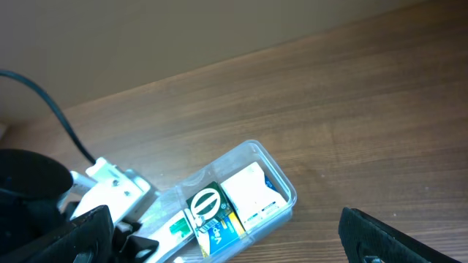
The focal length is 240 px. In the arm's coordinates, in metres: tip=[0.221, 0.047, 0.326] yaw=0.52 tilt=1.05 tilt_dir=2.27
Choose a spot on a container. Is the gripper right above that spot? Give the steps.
Container: at (249, 153)
Spot straight below the gripper: below the image
Offset right in the image ≈ -0.051 m
Offset up in the image ≈ 0.178 m
Image right, in the arm's axes = (cos(yaw), sin(yaw)) = (cos(0.52), sin(0.52)) = (0.868, 0.497)
Image up, in the arm's axes = (-sin(yaw), cos(yaw)) = (-0.497, 0.868)
Move = offset right × image right + offset up × image up = -0.051 × (0.868, 0.497) + 0.178 × (-0.497, 0.868) = (-0.133, 0.129) m
Goal = tip + move = (0.221, 0.047) + (-0.133, 0.129) = (0.088, 0.176) m
Length of the move = √((-0.133)² + 0.129²) = 0.185 m
Lined up (within 0.02 m)? 0.185 ≥ 0.02, so no
